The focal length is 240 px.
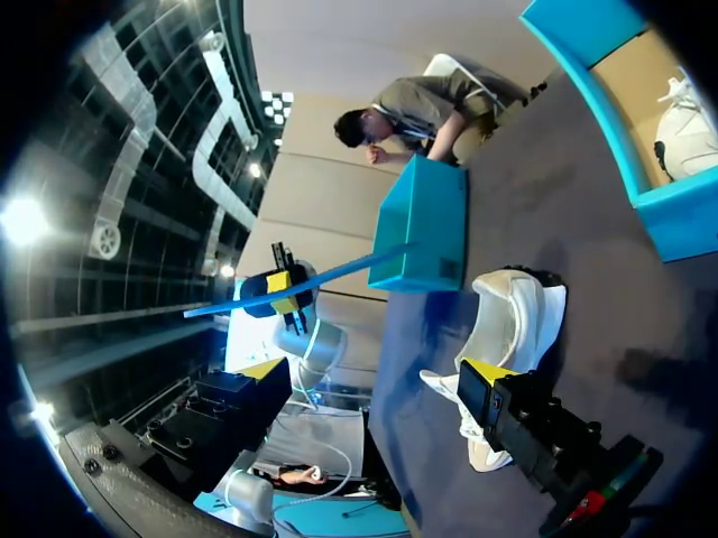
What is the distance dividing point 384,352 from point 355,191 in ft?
6.24

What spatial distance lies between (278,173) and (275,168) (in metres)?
0.08

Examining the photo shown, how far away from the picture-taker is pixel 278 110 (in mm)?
4043

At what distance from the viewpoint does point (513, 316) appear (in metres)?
0.28

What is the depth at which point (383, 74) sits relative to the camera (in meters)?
1.16

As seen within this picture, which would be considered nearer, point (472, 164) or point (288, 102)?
point (472, 164)

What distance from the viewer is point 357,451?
838 millimetres

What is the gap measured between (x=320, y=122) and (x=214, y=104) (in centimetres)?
294.9

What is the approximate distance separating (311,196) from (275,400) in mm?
2452

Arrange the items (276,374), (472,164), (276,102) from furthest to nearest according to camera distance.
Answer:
(276,102)
(472,164)
(276,374)

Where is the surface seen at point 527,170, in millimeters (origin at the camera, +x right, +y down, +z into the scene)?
(262, -180, 315)

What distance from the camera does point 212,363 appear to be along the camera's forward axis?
4708 millimetres

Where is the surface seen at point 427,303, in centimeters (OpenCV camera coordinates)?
(14.7, 7.7, 64.6)

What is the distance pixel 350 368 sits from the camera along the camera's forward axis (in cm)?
219.9

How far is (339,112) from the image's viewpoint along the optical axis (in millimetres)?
2202

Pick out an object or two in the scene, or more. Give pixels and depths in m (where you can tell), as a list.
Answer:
- shoe [504,336]: 0.284 m
- insole [302,286]

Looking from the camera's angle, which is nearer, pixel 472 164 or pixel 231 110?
pixel 472 164

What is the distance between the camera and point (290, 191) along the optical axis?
2.25 meters
